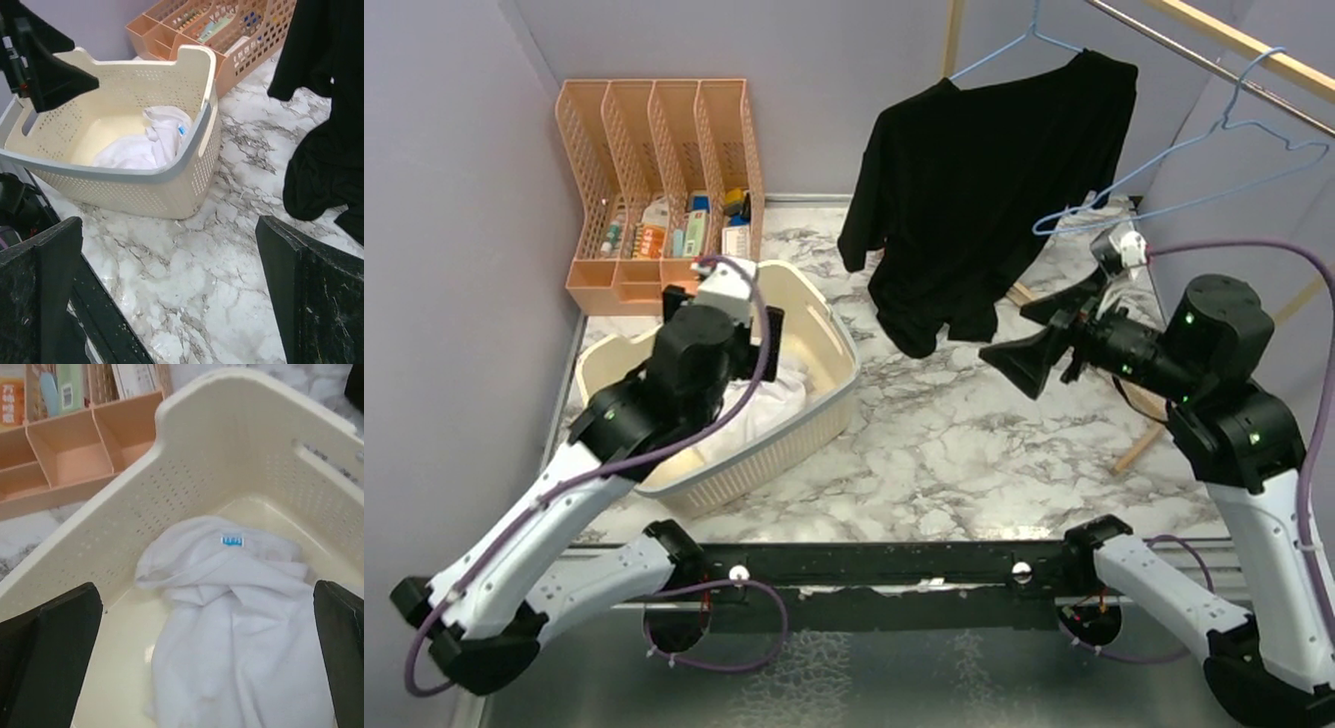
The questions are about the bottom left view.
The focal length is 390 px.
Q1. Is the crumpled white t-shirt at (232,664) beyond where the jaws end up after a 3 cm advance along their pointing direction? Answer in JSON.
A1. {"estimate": true}

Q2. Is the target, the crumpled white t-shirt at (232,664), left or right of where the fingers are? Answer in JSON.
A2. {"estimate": "right"}

